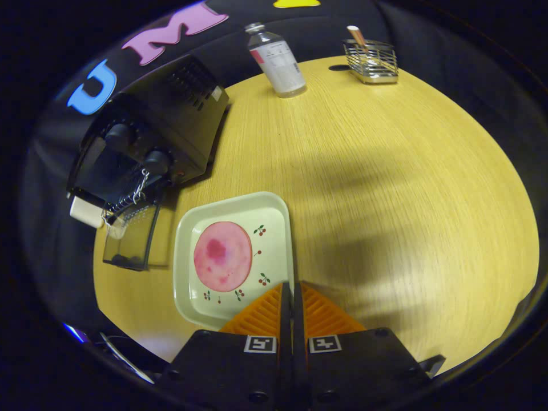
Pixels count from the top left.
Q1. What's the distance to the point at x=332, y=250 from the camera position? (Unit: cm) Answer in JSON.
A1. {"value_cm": 15.8}

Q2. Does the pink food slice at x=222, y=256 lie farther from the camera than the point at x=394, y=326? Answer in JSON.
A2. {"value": true}

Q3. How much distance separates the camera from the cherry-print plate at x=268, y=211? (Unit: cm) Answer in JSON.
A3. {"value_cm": 19.9}

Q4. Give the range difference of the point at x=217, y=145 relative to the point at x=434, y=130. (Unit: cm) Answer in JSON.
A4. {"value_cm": 16.2}

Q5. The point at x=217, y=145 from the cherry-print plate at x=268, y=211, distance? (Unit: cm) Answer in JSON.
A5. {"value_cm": 20.3}

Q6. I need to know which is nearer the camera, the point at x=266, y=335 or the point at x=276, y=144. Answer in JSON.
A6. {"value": "point at x=266, y=335"}

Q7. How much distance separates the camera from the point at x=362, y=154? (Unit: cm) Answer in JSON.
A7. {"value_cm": 18.6}

